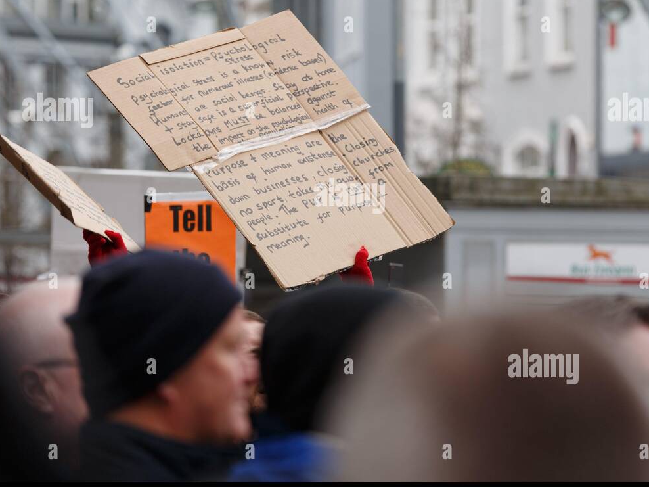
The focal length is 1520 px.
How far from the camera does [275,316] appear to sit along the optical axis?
7.26 feet

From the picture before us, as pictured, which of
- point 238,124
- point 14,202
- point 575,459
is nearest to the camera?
point 575,459

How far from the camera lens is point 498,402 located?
147 centimetres

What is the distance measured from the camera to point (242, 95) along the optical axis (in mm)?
3764

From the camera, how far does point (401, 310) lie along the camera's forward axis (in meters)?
2.11

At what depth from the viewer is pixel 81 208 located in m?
3.88

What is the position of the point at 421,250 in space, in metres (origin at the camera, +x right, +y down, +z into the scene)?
(0.77, 0.06, 12.11)

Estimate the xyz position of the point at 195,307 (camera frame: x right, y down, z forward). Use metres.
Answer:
(-0.18, 0.09, 2.10)

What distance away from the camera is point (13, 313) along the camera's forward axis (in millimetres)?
2645

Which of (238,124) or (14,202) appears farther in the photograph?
(14,202)

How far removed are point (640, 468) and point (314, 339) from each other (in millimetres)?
708

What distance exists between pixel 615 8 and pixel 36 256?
14.4m

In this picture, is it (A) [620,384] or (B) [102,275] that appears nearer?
(A) [620,384]

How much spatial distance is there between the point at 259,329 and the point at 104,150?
29984mm

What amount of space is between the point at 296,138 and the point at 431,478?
2.30 metres

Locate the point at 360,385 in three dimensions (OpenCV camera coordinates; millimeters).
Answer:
(39, 153, 1644)

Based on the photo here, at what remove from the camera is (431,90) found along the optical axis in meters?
28.6

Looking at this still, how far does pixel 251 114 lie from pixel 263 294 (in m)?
6.16

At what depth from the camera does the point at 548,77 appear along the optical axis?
28.0 meters

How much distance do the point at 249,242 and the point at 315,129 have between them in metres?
0.41

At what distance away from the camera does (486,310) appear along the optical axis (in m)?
1.52
